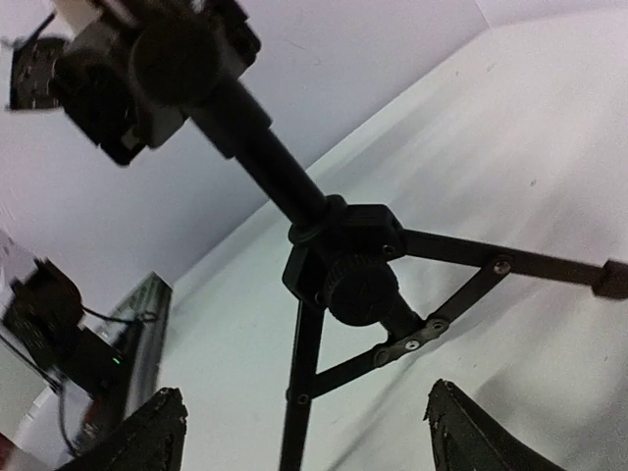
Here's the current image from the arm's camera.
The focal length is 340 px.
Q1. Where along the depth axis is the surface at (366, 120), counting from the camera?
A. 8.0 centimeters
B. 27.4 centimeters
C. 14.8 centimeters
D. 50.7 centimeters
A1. D. 50.7 centimeters

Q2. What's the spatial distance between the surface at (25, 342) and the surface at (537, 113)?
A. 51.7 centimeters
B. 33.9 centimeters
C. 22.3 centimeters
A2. A. 51.7 centimeters

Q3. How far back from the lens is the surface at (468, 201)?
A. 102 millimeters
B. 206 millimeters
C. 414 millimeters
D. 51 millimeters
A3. B. 206 millimeters

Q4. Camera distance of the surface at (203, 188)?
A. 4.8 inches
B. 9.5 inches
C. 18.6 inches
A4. C. 18.6 inches

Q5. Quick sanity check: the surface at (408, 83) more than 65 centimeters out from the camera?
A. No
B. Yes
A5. A. No

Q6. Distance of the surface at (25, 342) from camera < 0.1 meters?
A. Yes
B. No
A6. B. No

